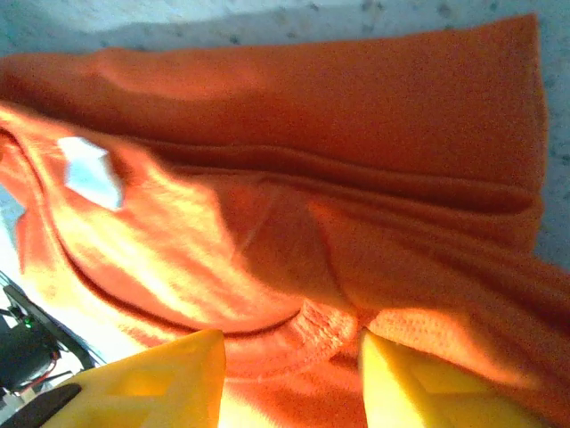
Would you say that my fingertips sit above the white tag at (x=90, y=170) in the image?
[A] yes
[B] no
[B] no
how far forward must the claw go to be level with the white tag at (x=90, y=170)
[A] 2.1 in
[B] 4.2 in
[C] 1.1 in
[C] 1.1 in
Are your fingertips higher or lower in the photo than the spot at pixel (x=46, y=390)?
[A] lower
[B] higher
[B] higher
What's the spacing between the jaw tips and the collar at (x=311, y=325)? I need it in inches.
0.3 in
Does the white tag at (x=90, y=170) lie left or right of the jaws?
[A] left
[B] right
[A] left
